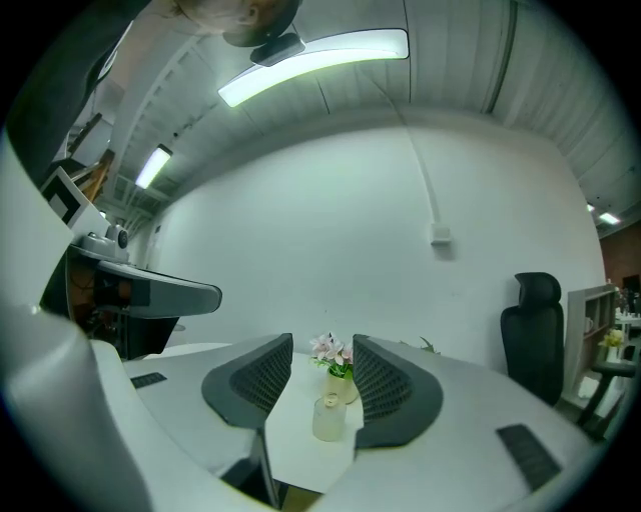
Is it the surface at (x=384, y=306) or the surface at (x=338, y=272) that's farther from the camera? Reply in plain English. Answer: That would be the surface at (x=338, y=272).
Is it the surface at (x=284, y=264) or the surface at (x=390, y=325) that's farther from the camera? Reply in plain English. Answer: That would be the surface at (x=284, y=264).
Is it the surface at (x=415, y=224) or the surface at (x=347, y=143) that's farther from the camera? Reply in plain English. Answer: That would be the surface at (x=347, y=143).
